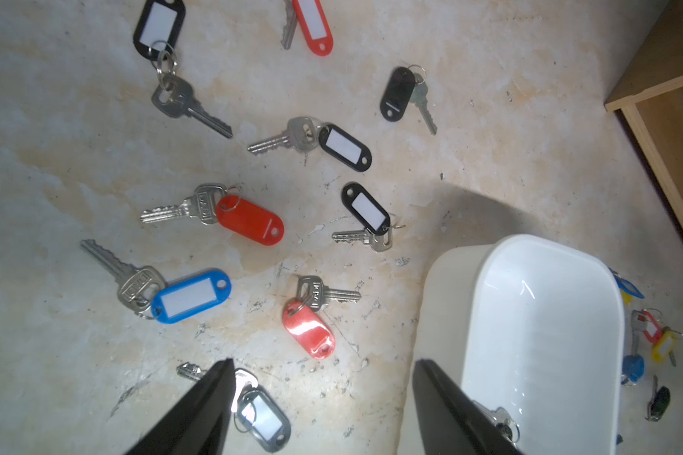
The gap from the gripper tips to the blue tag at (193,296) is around 5 in.
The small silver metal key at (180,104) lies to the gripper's left.
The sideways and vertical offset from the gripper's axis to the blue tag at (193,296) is 4 in left and 1 in down.
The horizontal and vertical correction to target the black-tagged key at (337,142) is 0 in right and 2 in up.
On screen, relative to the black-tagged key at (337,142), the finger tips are lower.
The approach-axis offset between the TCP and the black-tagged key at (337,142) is 6 in.
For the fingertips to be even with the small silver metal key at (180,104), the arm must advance 5 in.
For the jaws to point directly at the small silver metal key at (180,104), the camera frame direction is up.
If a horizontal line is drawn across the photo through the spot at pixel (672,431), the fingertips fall above it.
